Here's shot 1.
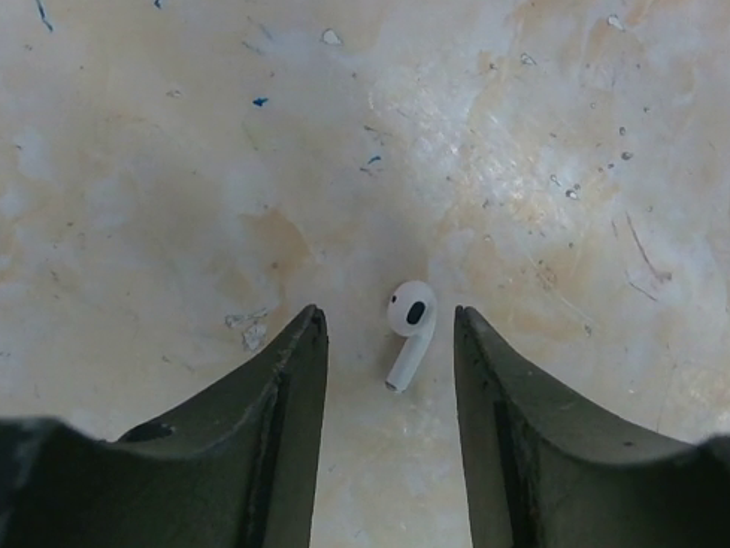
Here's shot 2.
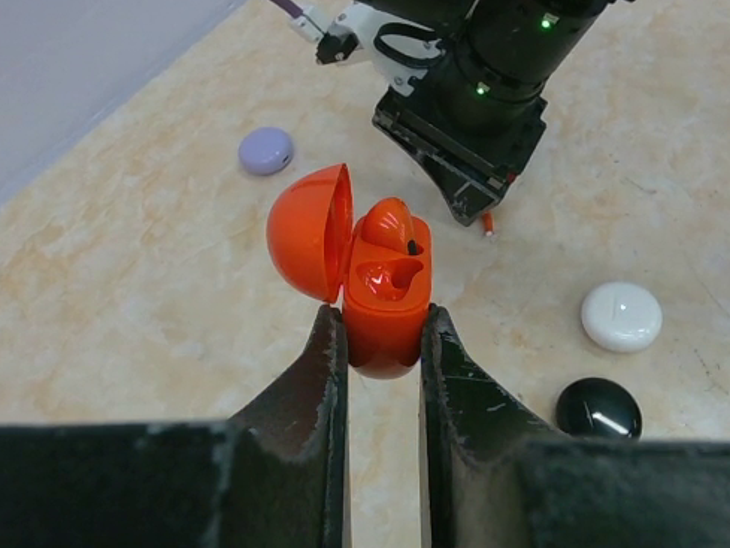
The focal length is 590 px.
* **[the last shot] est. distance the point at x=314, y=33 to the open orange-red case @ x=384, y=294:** 27.6cm
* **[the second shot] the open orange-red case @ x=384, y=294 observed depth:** 13.1cm
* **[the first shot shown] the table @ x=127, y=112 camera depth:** 15.1cm
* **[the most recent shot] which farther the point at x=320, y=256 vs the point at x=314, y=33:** the point at x=314, y=33
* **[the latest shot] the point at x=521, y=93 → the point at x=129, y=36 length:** 47.9cm
